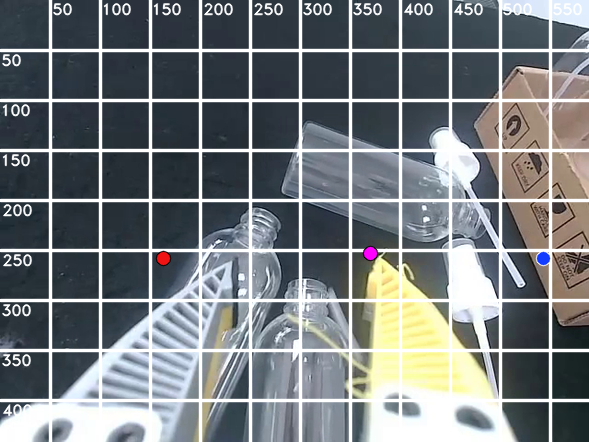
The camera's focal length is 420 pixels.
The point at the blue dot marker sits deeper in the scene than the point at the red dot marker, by 3.7cm.
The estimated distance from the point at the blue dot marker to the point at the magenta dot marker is 10.7cm.
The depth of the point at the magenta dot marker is 23.6cm.
